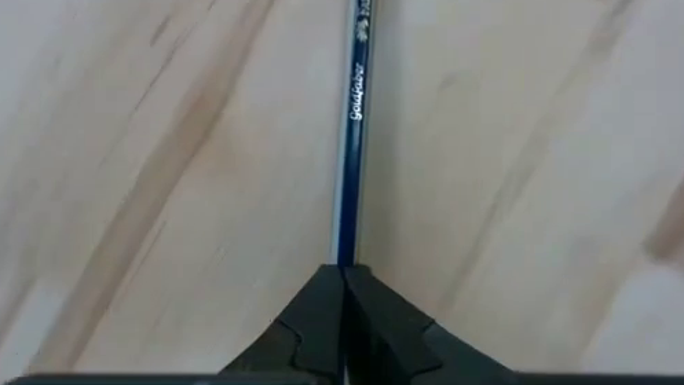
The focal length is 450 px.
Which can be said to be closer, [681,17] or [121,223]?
[121,223]

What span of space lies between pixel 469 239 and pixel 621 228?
1.71 inches

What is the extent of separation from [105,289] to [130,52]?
0.06 metres

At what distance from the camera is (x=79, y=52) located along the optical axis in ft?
0.36

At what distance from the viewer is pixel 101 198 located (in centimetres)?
11.0

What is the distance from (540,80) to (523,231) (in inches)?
1.63

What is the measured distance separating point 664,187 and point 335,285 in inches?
4.02

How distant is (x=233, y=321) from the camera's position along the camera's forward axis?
0.374ft

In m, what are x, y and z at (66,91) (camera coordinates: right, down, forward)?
(-0.071, -0.026, 0.110)

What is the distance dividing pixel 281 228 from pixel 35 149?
0.218 ft

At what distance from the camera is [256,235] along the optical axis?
0.12m

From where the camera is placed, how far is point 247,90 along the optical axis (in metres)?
0.12

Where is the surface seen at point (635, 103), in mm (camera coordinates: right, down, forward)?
(81, -24, 130)

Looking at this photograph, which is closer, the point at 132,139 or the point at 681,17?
the point at 132,139

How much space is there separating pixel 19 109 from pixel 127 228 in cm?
4.1

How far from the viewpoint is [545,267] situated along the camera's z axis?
0.413 ft

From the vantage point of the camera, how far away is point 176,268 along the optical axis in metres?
0.11

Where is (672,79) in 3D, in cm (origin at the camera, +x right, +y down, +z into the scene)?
(9.1, -3.1, 13.2)

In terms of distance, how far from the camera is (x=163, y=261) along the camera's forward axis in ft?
0.37

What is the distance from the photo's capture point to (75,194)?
109mm
